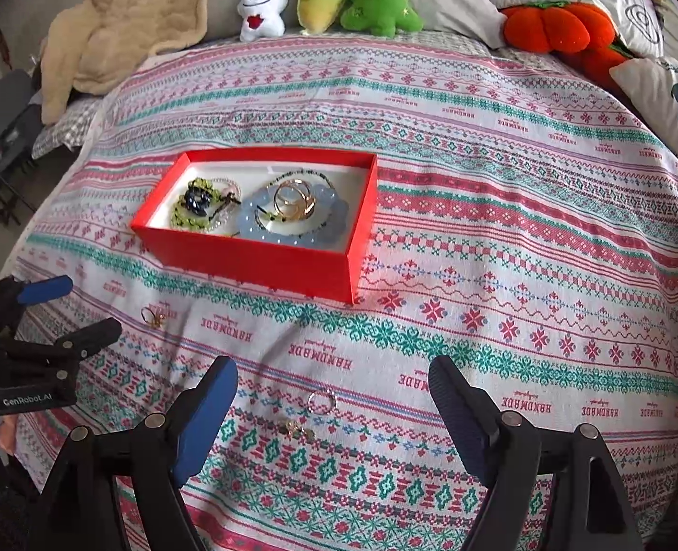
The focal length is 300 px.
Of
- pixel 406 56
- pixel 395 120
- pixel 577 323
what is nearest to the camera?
pixel 577 323

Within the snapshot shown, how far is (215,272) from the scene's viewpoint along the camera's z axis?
0.726 ft

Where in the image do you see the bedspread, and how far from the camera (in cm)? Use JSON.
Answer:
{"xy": [488, 245], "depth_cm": 20.7}

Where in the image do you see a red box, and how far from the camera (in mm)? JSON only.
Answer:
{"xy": [248, 255], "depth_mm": 183}

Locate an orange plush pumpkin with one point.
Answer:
(559, 24)

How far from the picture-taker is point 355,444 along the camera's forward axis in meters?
0.15

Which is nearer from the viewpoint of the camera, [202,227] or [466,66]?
[202,227]

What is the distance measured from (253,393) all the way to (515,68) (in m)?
0.52

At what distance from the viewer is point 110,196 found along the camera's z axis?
28.0 cm

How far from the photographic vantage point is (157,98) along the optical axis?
416 millimetres

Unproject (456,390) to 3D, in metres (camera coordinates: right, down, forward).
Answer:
(0.037, 0.037, 0.084)

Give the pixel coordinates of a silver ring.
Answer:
[322, 401]

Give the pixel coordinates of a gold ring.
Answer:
(153, 317)

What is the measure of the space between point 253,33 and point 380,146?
54.6 cm

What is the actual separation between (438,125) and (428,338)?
250 millimetres

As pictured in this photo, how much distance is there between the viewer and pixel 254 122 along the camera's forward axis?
0.31 meters

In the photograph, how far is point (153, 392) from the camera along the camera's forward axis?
179 mm

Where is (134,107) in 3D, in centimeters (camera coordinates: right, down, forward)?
(-42.9, -35.7, 43.5)

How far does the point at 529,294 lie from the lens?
0.19 metres

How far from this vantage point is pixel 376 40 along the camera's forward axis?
0.36 metres

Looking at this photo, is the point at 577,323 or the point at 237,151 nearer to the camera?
the point at 577,323

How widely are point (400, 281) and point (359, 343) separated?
56 millimetres

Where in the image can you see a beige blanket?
(128, 29)
